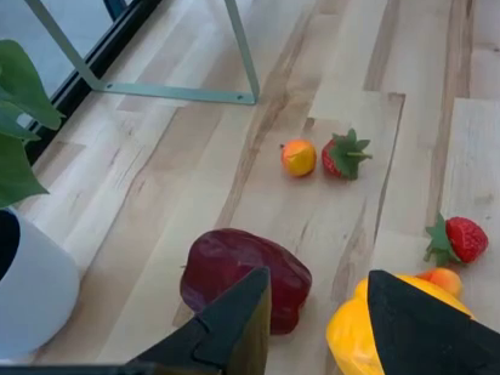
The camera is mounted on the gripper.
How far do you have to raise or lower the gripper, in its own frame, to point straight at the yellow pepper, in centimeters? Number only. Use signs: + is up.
-7.3
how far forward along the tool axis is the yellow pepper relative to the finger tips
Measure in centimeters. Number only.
7.8
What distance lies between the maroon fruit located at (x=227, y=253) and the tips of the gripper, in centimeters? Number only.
14.1
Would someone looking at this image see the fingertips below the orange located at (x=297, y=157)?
yes
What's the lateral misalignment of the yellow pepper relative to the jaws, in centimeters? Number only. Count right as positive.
2.4
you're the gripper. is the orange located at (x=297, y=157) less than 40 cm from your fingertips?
yes
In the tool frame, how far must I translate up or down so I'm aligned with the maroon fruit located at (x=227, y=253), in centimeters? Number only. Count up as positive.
-4.9
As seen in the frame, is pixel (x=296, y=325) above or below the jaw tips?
below
